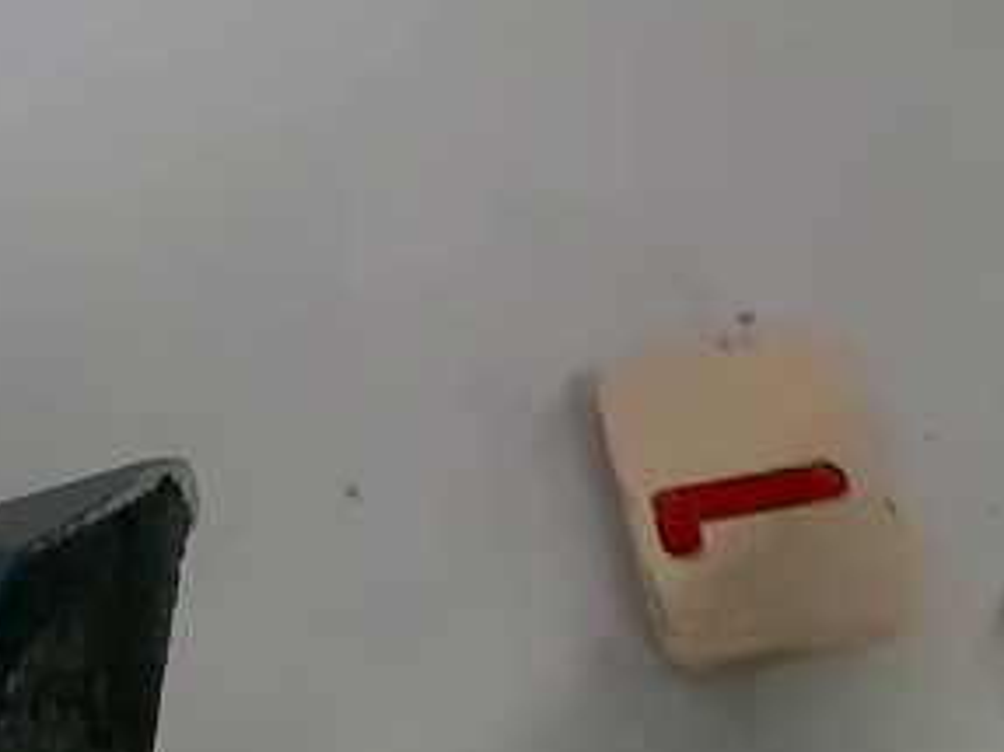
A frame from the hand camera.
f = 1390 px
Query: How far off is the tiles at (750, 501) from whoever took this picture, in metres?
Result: 0.146 m
